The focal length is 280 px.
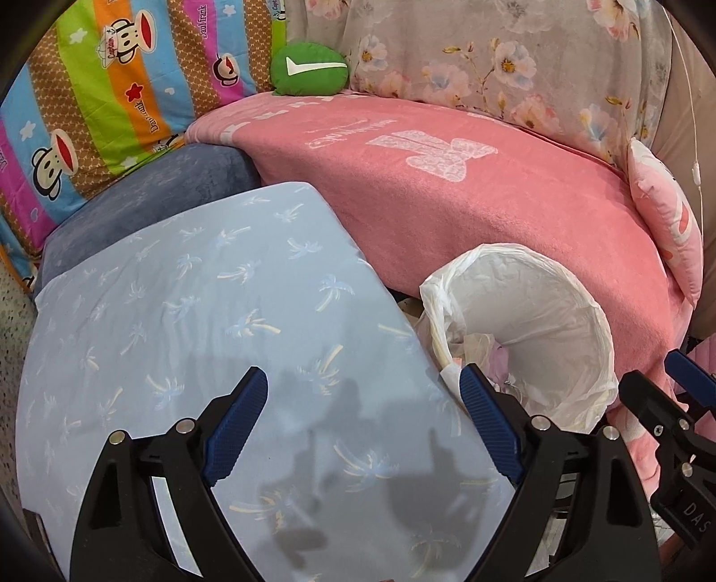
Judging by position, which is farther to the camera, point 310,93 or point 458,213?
point 310,93

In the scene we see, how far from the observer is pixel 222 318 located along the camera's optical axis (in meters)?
0.27

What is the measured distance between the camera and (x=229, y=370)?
0.746 ft

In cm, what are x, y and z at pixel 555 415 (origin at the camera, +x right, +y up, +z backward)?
(22.1, -14.1, -23.7)

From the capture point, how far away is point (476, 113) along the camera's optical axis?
2.602 feet

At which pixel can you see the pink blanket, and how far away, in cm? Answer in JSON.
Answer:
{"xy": [470, 201], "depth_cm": 36.6}

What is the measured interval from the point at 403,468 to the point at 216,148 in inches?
35.34

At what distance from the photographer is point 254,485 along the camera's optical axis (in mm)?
161

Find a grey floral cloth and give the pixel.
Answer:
(514,58)

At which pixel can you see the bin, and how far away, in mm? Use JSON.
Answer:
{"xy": [528, 286], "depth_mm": 345}

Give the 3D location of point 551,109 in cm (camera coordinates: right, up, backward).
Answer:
(60.8, 59.4, -58.6)

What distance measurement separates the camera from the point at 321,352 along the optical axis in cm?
24.6

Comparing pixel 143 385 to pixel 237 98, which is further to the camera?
pixel 237 98

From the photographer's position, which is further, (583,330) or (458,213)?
(458,213)

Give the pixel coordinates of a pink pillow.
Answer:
(666, 223)

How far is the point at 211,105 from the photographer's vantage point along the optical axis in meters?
0.77

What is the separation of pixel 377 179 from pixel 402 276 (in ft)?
0.59

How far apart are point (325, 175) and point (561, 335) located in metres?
0.49

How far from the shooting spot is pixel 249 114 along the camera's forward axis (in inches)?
28.36

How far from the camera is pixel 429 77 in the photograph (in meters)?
0.78

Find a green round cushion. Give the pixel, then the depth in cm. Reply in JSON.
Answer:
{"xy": [309, 69], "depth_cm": 87.6}

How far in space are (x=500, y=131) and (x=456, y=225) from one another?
1.727ft

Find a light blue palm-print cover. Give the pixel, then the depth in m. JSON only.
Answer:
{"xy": [201, 323], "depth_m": 0.261}
